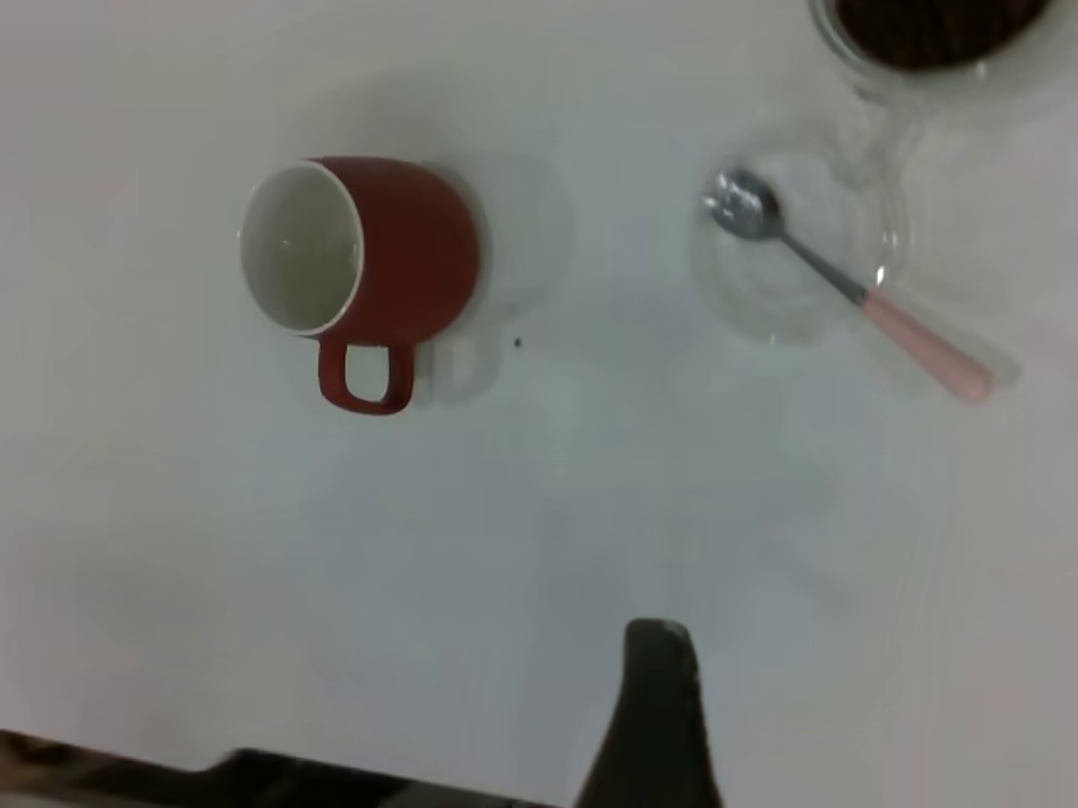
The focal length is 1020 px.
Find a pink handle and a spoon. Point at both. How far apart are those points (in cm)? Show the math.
Pink handle: pixel (949, 366), depth ≈ 40.0 cm
Spoon: pixel (743, 202), depth ≈ 43.6 cm
Offset in the image plane ≈ 10.1 cm
Depth offset = 43.6 - 40.0 = 3.6 cm
Distance = √(offset in the image plane² + depth offset²) = √(10.1² + 3.6²) = 10.7 cm
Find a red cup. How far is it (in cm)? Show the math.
Location: (388, 226)
Edges: (248, 209), (447, 325)
Size in pixels = √((447 - 248)² + (325 - 209)²) = 230 px
Actual size ≈ 10.7 cm
Distance = focal length · actual size / size in pixels = 1020 · 10.7 / 230 = 47.5 cm
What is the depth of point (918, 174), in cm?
40.0
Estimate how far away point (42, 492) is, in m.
0.73
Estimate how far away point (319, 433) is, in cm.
58.4
